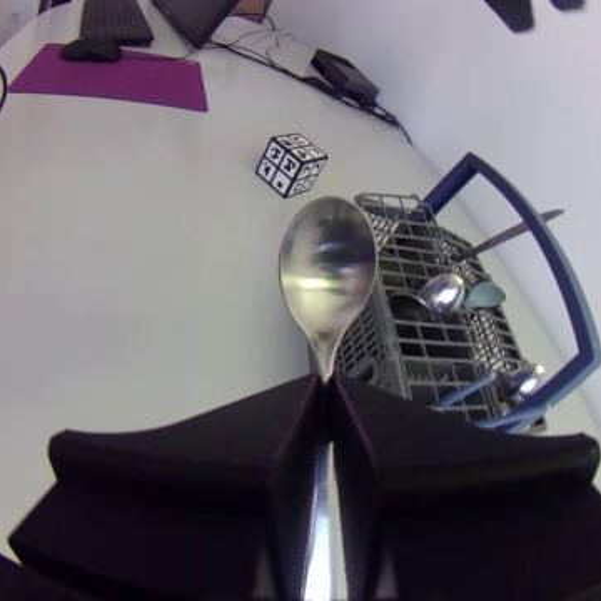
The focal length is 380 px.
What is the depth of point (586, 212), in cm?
57.7
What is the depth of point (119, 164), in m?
0.385
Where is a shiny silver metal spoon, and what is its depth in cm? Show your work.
Location: (323, 267)
Edge pixels: (279, 262), (364, 304)
Size in the image = √((364 − 279)² + (304 − 262)²) = 95 px
True size ≈ 2.6 cm
Distance from the camera = focal length × true size / size in the image = 380 × 2.6 / 95 = 10.4 cm
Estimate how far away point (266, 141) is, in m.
0.578
